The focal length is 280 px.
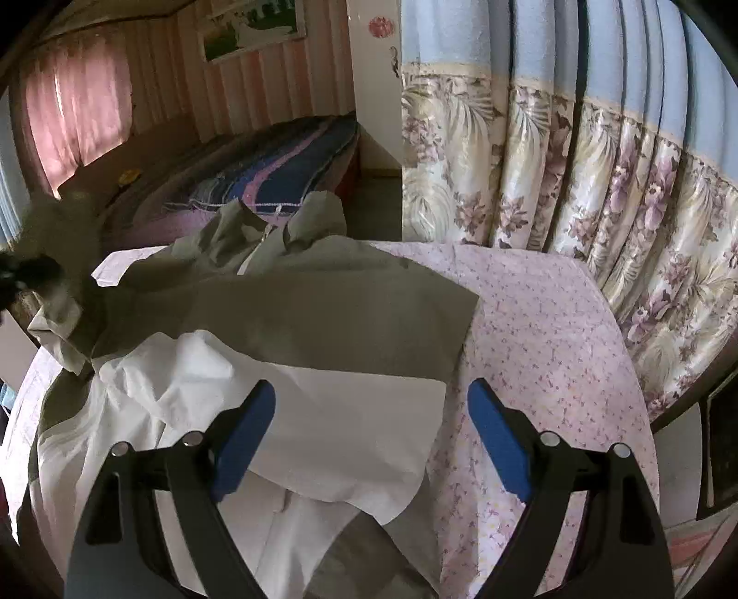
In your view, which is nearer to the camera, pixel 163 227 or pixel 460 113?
pixel 460 113

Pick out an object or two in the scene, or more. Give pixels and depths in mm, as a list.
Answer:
- floral bedsheet (543, 331): 259 mm

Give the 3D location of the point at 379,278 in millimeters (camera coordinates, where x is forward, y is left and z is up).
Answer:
(263, -9, 23)

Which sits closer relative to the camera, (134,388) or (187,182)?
(134,388)

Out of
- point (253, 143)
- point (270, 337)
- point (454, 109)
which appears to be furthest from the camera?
point (253, 143)

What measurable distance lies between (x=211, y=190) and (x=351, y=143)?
1005 millimetres

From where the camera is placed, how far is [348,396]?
0.637ft

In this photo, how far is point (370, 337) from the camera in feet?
0.726

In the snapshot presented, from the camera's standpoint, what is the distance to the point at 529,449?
0.064 meters

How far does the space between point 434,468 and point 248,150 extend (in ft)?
7.095

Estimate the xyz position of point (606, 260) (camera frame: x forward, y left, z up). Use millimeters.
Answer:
(335, -379, 69)

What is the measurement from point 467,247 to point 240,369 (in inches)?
12.24

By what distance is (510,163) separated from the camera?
0.955ft

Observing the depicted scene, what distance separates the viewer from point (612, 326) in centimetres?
25.1

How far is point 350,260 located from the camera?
0.291 meters

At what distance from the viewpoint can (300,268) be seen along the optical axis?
0.288m

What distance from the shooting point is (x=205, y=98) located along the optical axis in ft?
7.466

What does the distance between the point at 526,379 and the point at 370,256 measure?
19.8 centimetres
